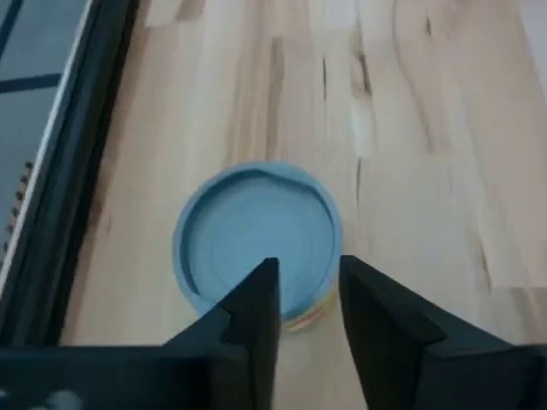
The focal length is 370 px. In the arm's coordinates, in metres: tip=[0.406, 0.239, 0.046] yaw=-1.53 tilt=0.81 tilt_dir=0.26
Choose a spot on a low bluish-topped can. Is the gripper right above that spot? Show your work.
Low bluish-topped can: pixel (260, 214)
Spot straight below the gripper: (316, 286)
Offset right in the image ≈ -0.019 m
Offset up in the image ≈ 0.028 m
Image right, in the arm's axes = (cos(yaw), sin(yaw)) = (cos(-1.53), sin(-1.53)) = (0.041, -0.999)
Image up, in the arm's axes = (-sin(yaw), cos(yaw)) = (0.999, 0.041)
Move = offset right · image right + offset up · image up = -0.019 · (0.041, -0.999) + 0.028 · (0.999, 0.041) = (0.027, 0.020) m
Goal = tip + move = (0.406, 0.239) + (0.027, 0.020) = (0.433, 0.259) m
Length of the move = √(0.027² + 0.020²) = 0.034 m
Lined up (within 0.02 m)? 0.034 ≥ 0.02, so no
